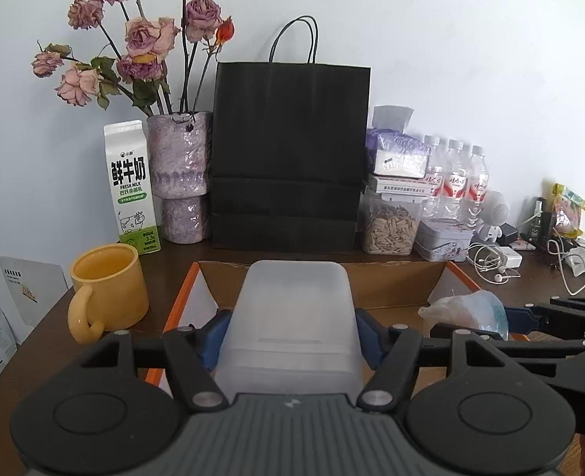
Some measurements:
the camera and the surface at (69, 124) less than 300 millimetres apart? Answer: No.
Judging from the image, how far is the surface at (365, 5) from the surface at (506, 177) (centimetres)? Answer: It comes to 52.2 centimetres.
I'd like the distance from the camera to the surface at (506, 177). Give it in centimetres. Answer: I'd say 57.4 centimetres.
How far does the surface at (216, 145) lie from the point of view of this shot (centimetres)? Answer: That's 45.7 centimetres.
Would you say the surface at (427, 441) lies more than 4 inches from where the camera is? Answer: No.
